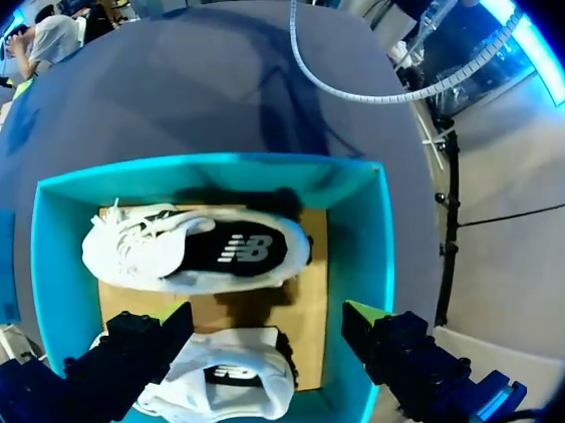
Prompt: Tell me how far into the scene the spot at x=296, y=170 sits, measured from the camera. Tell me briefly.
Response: Measured from the camera, the spot at x=296, y=170 is 16.9 centimetres away.

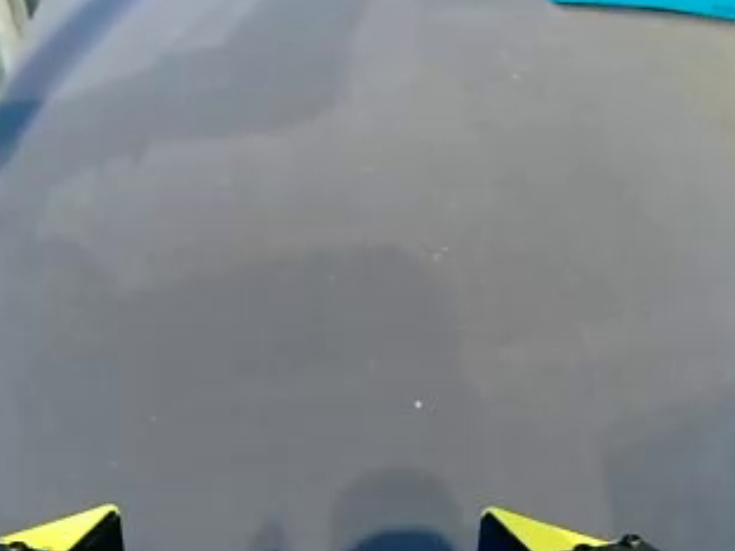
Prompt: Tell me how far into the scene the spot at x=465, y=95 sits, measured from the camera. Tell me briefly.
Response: Measured from the camera, the spot at x=465, y=95 is 38.1 centimetres away.

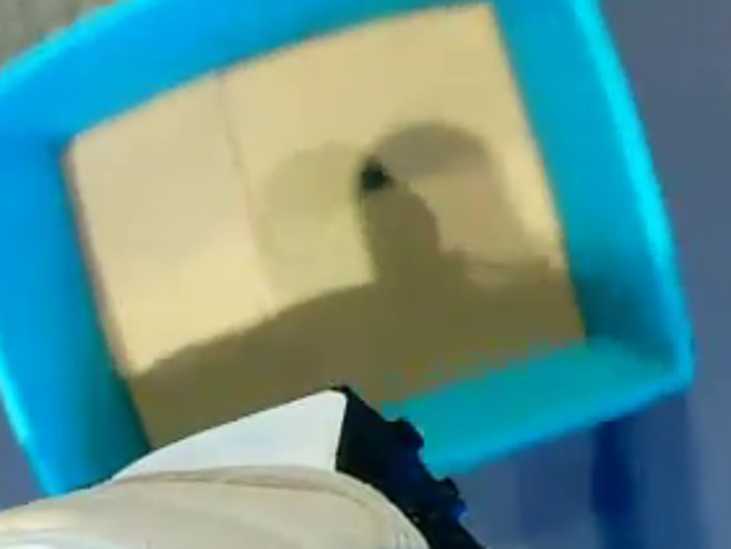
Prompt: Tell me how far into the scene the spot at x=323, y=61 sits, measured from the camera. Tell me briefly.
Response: Measured from the camera, the spot at x=323, y=61 is 39.3 centimetres away.

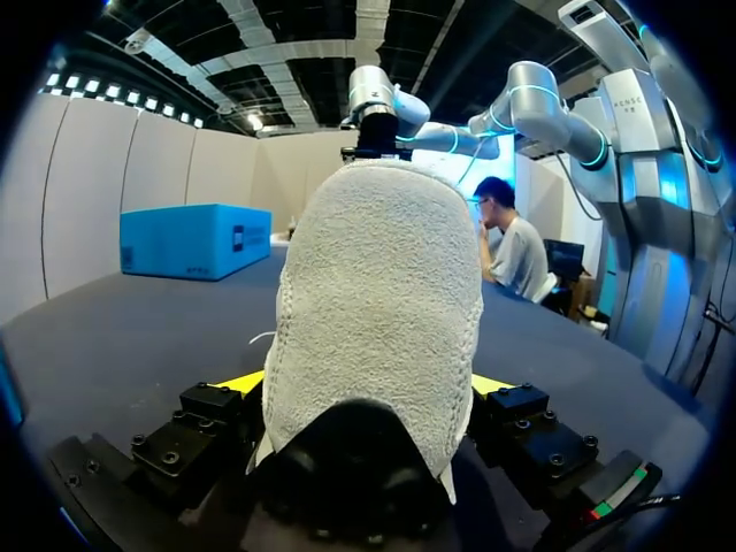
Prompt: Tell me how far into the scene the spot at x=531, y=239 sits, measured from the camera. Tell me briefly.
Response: Measured from the camera, the spot at x=531, y=239 is 87.7 centimetres away.

